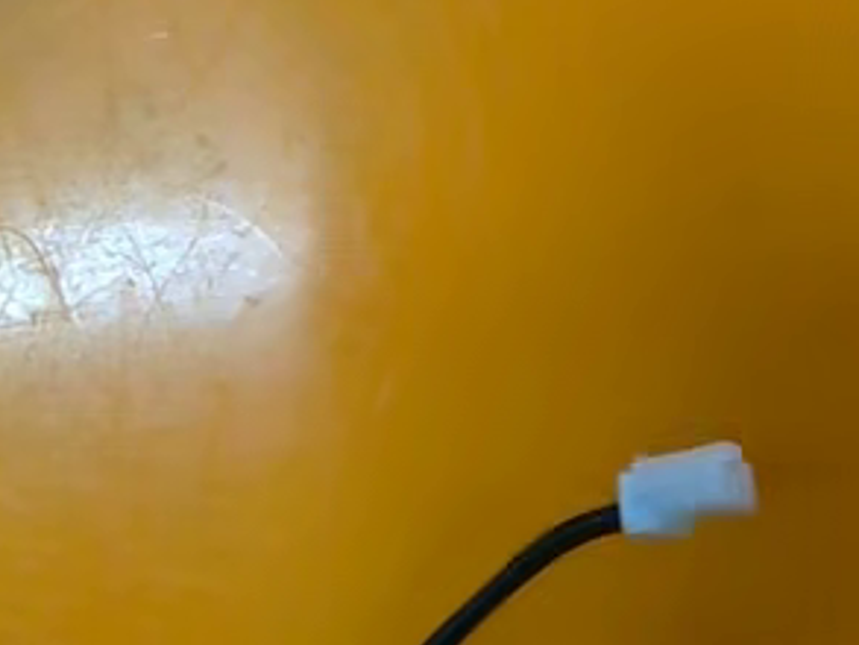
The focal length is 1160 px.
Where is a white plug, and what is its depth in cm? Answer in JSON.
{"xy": [672, 494], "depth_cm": 9.8}
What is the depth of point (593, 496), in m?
0.100
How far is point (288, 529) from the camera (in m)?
0.102
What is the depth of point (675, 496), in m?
0.098
